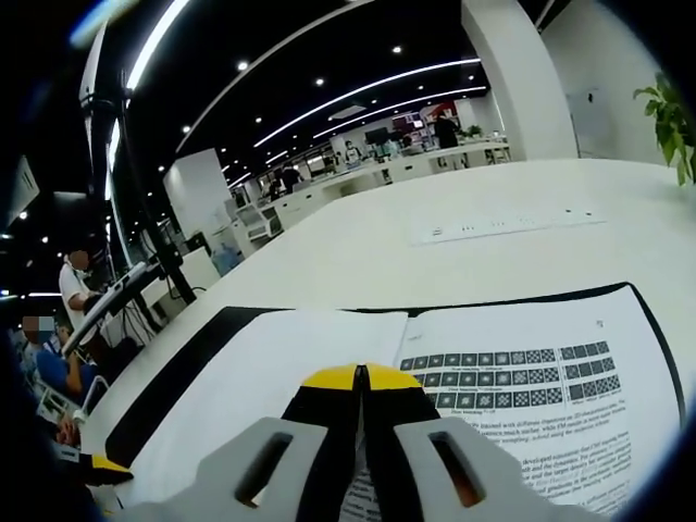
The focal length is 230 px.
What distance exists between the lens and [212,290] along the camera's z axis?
0.426m

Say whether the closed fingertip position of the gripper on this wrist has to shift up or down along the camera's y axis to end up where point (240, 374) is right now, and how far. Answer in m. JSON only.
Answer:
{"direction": "down", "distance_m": 0.028}

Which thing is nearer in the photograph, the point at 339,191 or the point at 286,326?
the point at 286,326

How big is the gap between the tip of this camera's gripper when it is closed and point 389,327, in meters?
0.038

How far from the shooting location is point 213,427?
0.109 metres

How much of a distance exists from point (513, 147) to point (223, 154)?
571.6 cm

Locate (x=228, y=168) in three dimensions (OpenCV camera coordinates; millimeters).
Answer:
(-3197, -2468, 4723)

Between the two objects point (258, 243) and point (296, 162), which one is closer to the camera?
point (258, 243)

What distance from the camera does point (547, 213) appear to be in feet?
0.740

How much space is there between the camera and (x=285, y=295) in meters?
0.277

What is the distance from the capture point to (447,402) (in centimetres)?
8.7

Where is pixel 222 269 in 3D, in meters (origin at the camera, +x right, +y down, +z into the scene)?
(-2.119, 0.039, 3.186)

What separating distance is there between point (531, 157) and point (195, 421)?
8.918 ft

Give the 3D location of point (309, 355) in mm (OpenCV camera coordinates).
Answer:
(-35, 65, 157)

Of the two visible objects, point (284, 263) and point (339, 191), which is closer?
point (284, 263)

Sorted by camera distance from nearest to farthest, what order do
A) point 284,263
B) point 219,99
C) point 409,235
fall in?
1. point 409,235
2. point 284,263
3. point 219,99

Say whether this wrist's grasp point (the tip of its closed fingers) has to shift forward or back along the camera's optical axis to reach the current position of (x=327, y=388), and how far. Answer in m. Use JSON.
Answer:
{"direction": "back", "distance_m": 0.046}

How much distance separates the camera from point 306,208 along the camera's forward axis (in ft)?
8.072

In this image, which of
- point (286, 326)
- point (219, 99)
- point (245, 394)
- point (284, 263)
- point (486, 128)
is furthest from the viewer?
point (486, 128)

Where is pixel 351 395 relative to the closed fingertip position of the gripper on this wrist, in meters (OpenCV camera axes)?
(-0.006, -0.014, -0.050)

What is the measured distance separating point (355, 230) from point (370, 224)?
31mm

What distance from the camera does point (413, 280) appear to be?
21.2 centimetres

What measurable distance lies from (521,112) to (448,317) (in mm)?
2562

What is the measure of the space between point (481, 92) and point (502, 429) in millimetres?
7113

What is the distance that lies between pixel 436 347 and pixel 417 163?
2091 millimetres

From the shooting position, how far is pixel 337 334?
0.168m

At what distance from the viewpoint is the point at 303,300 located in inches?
9.79
